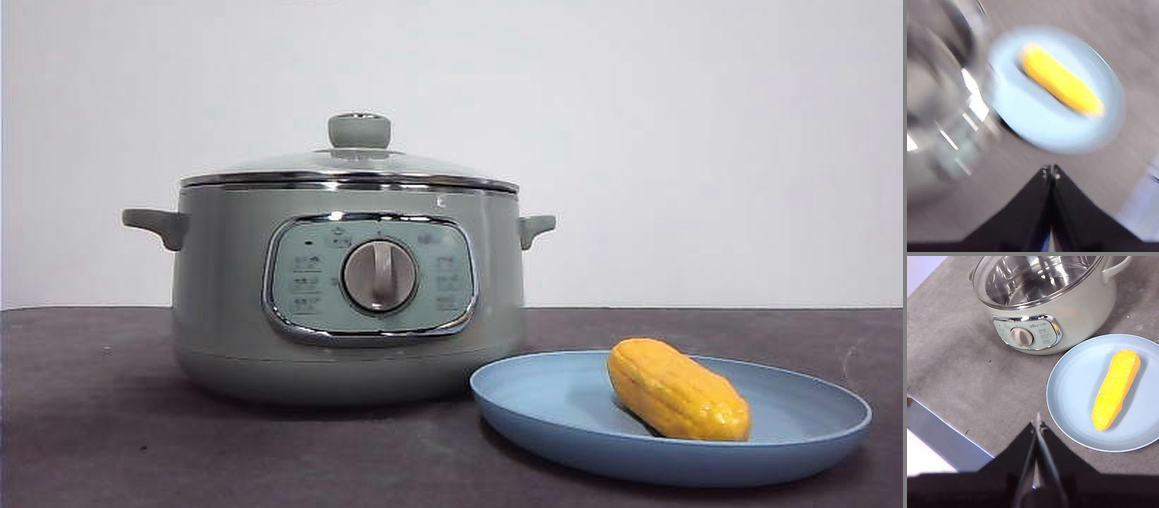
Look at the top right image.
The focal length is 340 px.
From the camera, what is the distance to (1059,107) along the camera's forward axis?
49.7cm

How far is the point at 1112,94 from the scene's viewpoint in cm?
51.6

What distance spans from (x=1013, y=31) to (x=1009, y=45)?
0.036 m

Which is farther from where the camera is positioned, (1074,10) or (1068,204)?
(1074,10)

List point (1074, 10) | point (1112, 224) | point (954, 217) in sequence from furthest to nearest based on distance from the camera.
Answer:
point (1074, 10) > point (954, 217) > point (1112, 224)

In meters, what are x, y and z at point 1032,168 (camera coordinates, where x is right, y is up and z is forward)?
(0.000, -0.055, 0.450)

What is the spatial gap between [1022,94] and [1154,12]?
13.39 inches

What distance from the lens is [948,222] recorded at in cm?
40.2

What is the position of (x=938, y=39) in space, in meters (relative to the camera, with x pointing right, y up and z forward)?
(-0.120, 0.111, 0.436)

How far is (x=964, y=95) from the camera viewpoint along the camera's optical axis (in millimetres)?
331

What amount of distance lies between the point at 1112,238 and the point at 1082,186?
1.238 ft

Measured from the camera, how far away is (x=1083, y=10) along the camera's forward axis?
607 mm

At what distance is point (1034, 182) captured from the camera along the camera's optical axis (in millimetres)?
114

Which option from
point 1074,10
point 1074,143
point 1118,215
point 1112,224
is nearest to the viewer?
point 1112,224

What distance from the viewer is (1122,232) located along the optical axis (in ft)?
0.275

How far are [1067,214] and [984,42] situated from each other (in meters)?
0.308

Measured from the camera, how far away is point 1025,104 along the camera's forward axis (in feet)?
1.599

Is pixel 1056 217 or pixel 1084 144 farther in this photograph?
pixel 1084 144

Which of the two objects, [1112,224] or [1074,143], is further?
[1074,143]

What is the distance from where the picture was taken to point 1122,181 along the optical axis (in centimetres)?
46.4

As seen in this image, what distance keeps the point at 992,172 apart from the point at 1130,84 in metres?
0.270

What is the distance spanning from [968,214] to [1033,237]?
0.336 meters

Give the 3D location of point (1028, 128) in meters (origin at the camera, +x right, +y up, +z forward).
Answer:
(-0.007, -0.004, 0.469)
